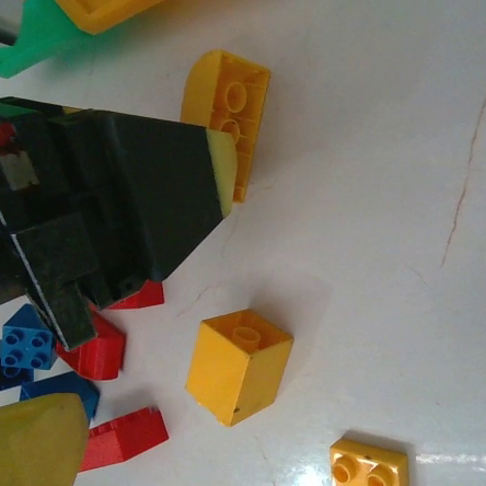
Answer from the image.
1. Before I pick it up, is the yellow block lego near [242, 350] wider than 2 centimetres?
Yes
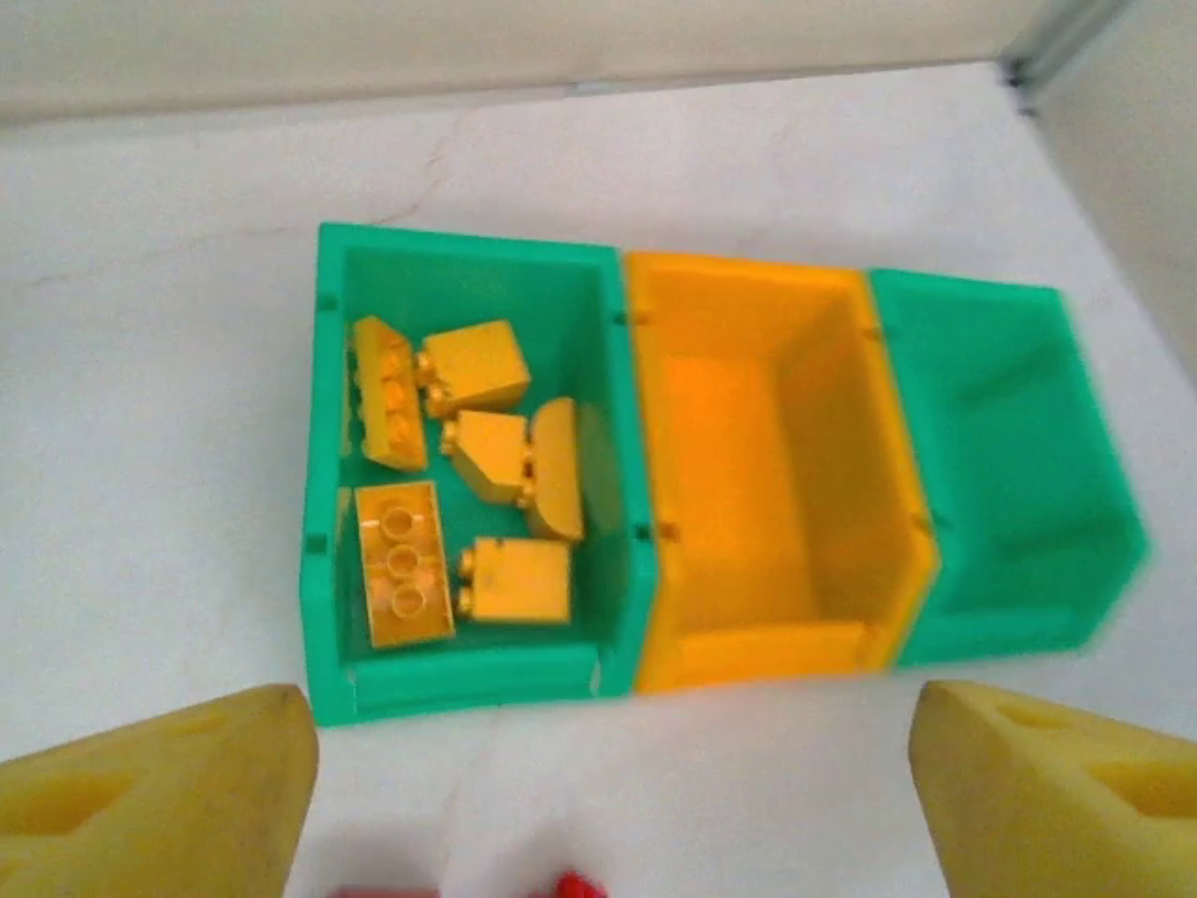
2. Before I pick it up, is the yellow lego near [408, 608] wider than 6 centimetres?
No
